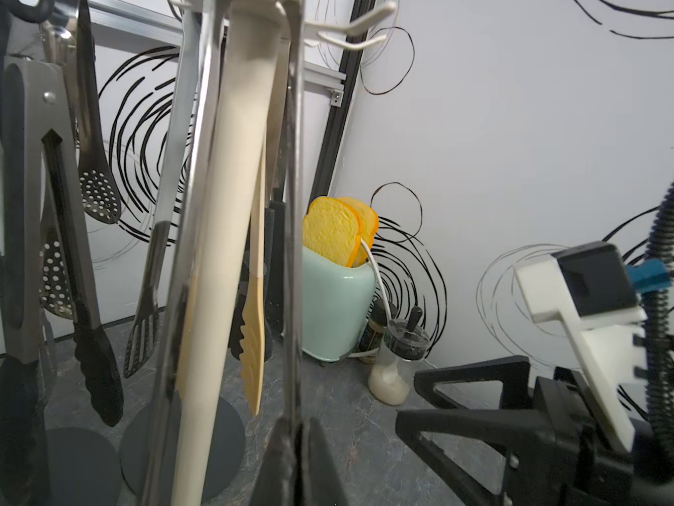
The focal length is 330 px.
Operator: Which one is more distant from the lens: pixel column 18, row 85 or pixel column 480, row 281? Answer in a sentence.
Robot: Pixel column 480, row 281, it's more distant.
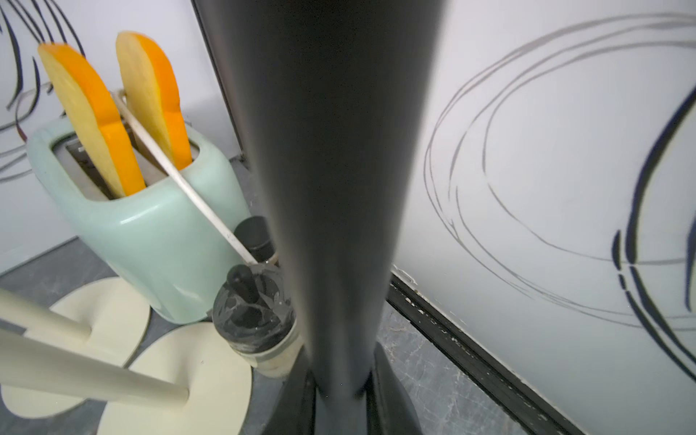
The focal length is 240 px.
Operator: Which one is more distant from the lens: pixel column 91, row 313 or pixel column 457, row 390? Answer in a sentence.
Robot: Pixel column 91, row 313, it's more distant.
